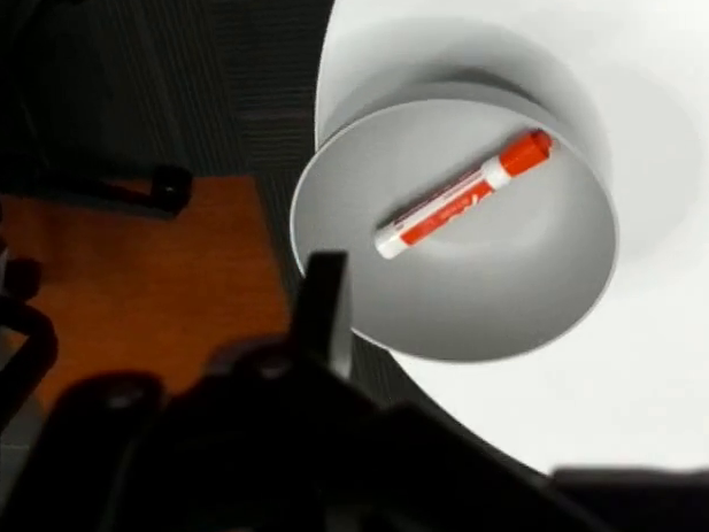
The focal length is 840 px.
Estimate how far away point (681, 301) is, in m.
0.526
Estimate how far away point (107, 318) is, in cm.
161.2
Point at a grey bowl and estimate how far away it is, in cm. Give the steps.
Location: (498, 282)
Edge pixels: (358, 118), (556, 336)
Size in pixels = √((556 - 358)² + (336 - 118)²) = 294 px
True size ≈ 16.2 cm
Distance = focal length · true size / size in pixels = 840 · 16.2 / 294 = 46.3 cm
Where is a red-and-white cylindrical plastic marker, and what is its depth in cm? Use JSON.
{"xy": [406, 230], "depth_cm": 48.5}
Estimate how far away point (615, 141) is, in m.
0.470
